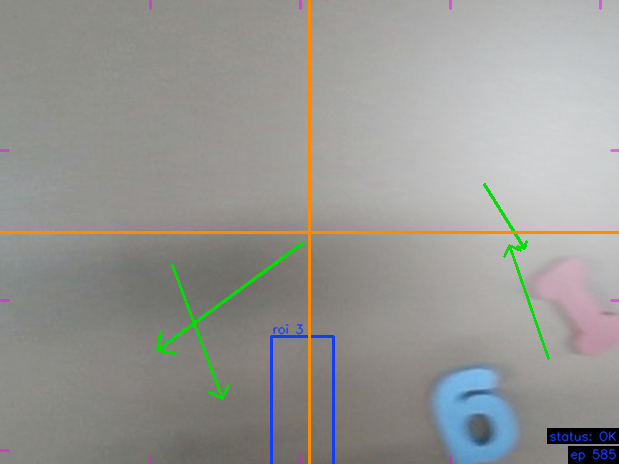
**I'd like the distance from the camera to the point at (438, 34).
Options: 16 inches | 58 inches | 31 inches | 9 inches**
9 inches

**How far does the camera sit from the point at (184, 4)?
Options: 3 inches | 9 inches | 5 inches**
9 inches

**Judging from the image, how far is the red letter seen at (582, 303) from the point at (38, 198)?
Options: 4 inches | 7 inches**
7 inches

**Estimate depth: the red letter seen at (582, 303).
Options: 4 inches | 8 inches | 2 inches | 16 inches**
8 inches

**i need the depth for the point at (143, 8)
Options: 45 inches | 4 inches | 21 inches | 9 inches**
9 inches

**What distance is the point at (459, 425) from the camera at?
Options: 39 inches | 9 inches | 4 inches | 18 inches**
9 inches

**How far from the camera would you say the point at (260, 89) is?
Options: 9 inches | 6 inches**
9 inches

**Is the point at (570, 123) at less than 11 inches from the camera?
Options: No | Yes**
Yes

